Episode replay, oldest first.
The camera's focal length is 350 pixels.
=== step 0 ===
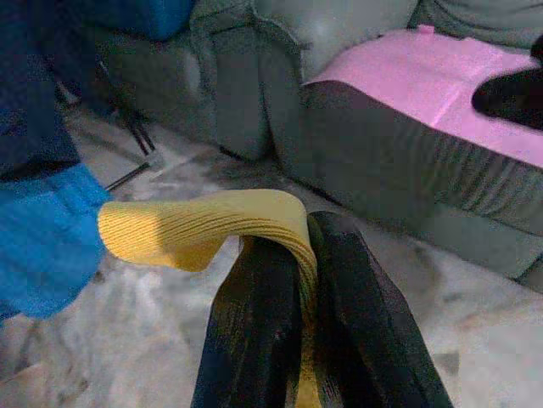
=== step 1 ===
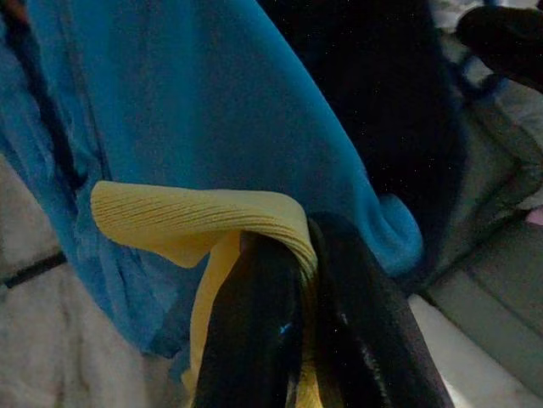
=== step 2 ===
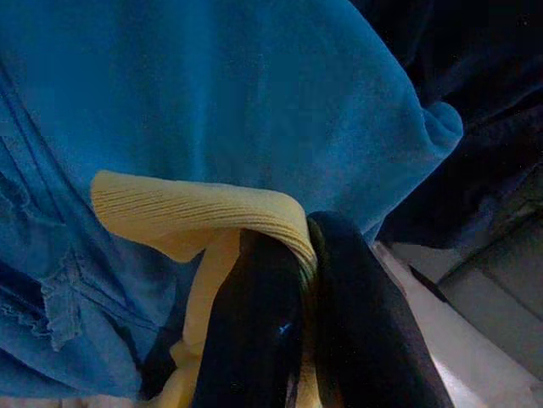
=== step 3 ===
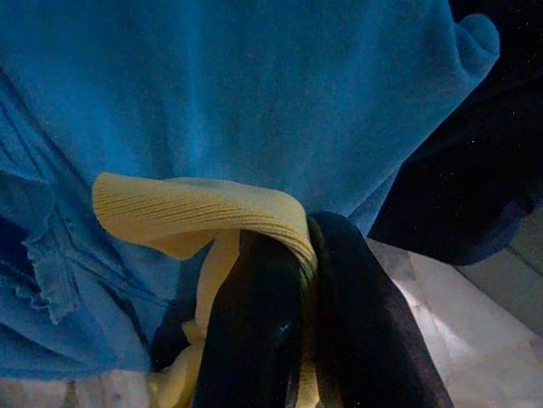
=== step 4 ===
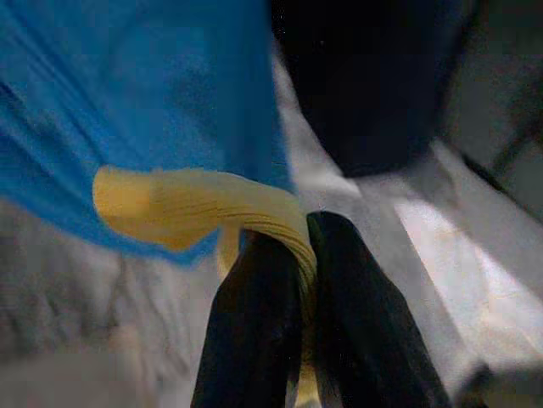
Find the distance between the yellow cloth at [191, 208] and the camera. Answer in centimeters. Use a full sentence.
From the lens, the yellow cloth at [191, 208] is about 7.7 centimetres away.
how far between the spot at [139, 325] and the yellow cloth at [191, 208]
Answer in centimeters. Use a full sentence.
The vector from the spot at [139, 325] to the yellow cloth at [191, 208] has a length of 65.6 centimetres.
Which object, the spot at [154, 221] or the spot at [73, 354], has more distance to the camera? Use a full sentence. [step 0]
Of the spot at [154, 221] and the spot at [73, 354], the one sitting further away is the spot at [73, 354].
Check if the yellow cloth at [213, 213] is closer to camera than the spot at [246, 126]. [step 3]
Yep
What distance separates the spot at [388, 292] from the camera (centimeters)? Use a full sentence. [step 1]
The camera's distance to the spot at [388, 292] comes out to 6.2 centimetres.
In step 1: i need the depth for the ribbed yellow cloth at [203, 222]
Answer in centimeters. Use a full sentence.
From the look of it, the ribbed yellow cloth at [203, 222] is 7.5 centimetres from the camera.
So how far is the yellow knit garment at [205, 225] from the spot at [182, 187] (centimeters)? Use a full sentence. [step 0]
From the yellow knit garment at [205, 225] to the spot at [182, 187] it is 111.5 centimetres.
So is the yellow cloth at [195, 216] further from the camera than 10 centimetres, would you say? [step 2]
Nope
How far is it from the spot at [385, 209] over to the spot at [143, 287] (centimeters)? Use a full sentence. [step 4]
The distance separating the spot at [385, 209] and the spot at [143, 287] is roughly 54.3 centimetres.
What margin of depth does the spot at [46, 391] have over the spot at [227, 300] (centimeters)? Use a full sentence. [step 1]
The camera's distance to the spot at [46, 391] is greater than its distance to the spot at [227, 300] by 54.4 centimetres.
